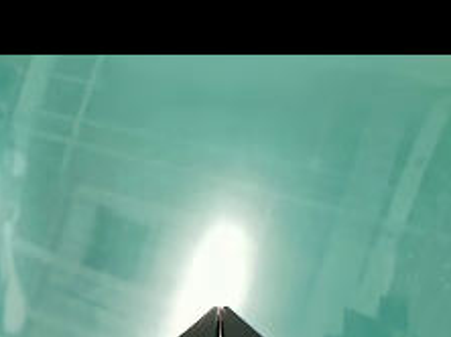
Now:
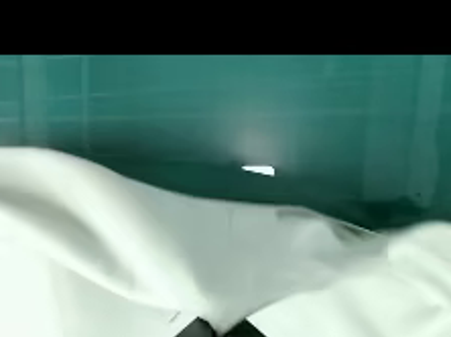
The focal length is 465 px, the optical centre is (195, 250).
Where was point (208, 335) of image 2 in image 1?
on the gripper
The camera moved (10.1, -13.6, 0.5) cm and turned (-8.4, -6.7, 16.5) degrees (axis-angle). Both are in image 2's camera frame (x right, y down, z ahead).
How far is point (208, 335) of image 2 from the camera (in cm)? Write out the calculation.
Same point in image 1: it moves with the camera, so can't triangulate
Depth ≈ 14.0 cm
